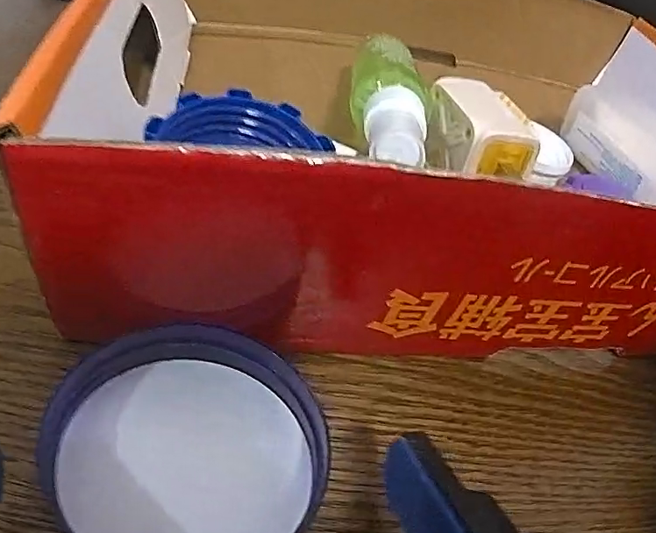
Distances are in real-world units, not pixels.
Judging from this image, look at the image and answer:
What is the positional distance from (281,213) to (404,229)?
2.7 cm

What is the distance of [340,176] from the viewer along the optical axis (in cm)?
10.2

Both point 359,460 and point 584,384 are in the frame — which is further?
point 584,384

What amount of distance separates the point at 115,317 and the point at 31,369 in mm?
30

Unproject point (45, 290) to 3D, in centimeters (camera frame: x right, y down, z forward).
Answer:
(-7.0, 0.6, 12.1)

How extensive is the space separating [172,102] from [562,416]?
0.187 meters

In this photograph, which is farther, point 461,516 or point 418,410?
point 418,410

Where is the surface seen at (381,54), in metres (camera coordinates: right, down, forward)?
(0.026, -0.087, 0.214)

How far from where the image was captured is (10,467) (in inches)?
4.33

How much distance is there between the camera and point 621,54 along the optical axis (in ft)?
1.040

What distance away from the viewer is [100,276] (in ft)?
0.388

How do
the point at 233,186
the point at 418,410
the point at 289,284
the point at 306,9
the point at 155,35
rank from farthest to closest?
the point at 306,9, the point at 155,35, the point at 418,410, the point at 289,284, the point at 233,186

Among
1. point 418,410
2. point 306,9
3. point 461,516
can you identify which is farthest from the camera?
point 306,9

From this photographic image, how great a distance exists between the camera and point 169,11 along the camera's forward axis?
0.785ft

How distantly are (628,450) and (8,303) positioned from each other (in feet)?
0.672

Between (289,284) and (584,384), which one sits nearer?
(289,284)

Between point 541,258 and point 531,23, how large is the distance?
248 millimetres

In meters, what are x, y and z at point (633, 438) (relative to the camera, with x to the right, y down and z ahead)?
(0.107, 0.054, 0.156)

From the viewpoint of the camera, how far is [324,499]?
125 mm

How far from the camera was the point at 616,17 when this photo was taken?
0.303 meters

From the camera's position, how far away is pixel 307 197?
0.106 meters

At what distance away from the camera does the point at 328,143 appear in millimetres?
149

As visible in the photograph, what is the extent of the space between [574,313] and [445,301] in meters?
0.046
